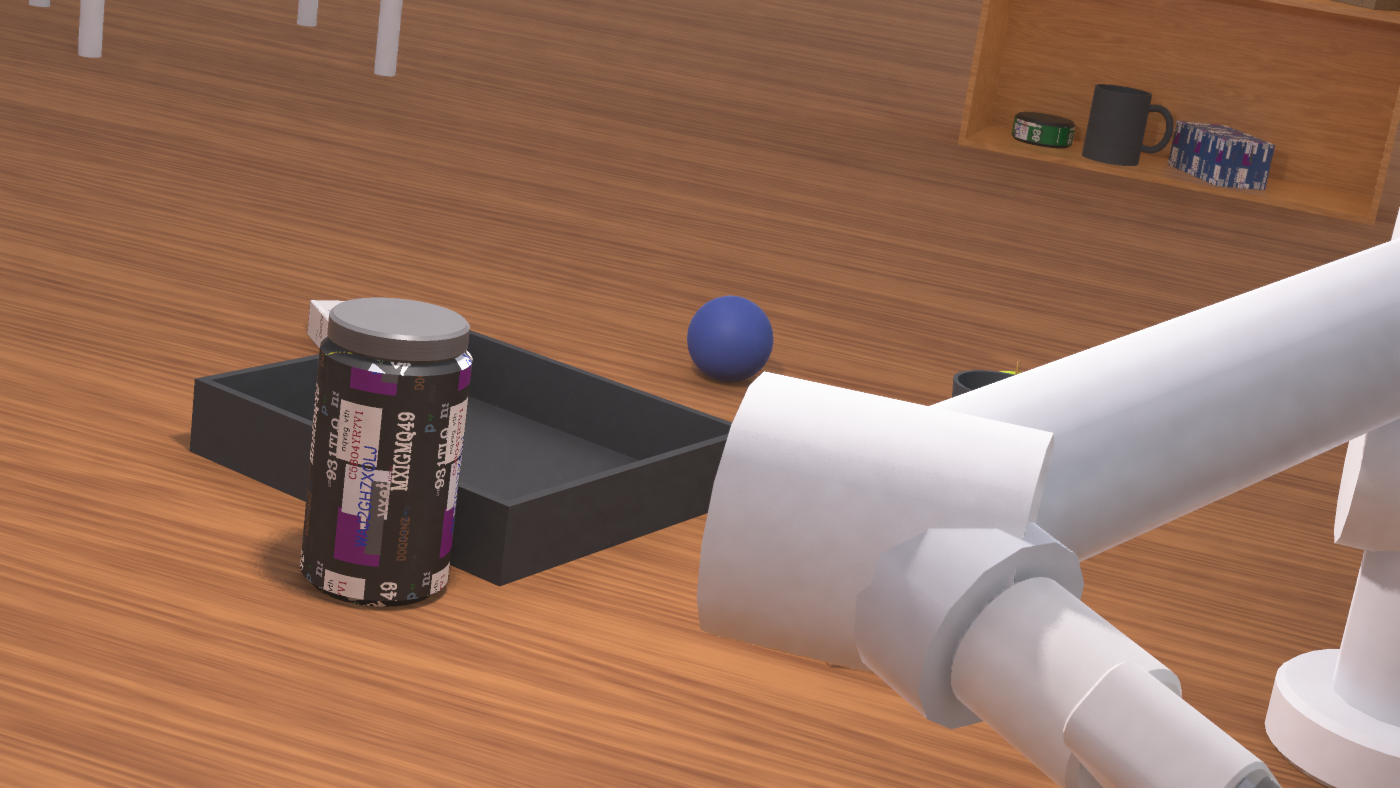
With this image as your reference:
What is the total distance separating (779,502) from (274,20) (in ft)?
8.12

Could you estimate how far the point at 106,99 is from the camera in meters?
2.34

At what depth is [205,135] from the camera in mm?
2228

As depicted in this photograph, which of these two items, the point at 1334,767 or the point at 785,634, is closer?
the point at 785,634

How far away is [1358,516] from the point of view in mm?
1043

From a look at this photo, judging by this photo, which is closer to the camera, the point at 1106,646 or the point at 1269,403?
the point at 1106,646

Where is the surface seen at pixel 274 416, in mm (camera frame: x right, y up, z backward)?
(-256, -14, -1258)

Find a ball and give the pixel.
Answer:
(730,339)

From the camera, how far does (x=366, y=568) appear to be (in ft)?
3.64

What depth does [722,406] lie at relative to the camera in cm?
155.7

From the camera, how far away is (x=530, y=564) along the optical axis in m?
1.19

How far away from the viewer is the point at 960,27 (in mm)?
4292

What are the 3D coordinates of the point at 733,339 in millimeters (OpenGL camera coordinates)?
(25, 41, -1580)

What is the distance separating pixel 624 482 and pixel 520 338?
0.43 meters

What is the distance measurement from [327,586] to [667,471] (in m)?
0.25

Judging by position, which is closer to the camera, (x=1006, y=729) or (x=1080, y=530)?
(x=1006, y=729)

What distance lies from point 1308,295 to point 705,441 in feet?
1.53

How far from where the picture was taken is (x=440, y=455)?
110.7 centimetres

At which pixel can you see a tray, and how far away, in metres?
[503,454], 1.377 metres
